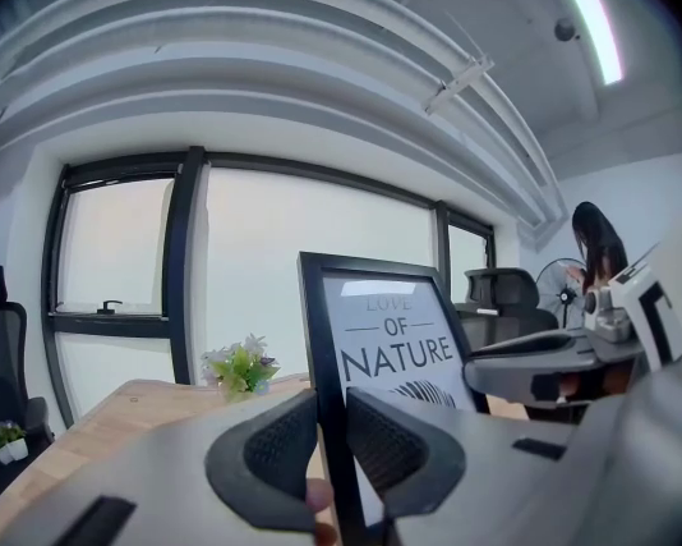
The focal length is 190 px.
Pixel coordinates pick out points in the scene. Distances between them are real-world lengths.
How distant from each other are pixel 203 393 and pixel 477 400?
2.160 ft

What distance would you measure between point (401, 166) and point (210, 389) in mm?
1348

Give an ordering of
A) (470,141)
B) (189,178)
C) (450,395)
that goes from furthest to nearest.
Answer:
(470,141)
(189,178)
(450,395)

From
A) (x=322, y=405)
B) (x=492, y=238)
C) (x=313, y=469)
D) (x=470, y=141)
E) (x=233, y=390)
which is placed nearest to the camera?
(x=322, y=405)

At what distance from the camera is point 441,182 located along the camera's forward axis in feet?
3.703

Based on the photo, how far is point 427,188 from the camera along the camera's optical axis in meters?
1.237

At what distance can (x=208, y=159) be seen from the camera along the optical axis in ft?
2.605

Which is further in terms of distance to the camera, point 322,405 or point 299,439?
point 322,405

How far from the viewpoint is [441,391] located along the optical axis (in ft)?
0.409

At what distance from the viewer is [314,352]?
0.111 metres

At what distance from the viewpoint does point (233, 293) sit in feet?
2.787

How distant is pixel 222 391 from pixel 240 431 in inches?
16.45

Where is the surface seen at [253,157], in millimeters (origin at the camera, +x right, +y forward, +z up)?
(-451, 889, 619)

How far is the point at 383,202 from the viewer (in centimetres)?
127.0

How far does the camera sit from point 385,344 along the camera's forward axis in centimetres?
13.0

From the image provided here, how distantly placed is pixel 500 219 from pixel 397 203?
1147mm

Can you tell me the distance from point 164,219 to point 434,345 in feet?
3.707

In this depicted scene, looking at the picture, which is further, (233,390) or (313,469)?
(233,390)

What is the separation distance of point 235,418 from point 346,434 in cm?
6.7

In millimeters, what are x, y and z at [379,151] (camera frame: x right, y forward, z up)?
(201, 899, 620)

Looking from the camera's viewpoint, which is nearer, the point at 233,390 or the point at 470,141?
the point at 233,390

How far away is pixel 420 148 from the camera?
1017 millimetres

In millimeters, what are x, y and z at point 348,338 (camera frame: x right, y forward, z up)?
(5, 124, -44)
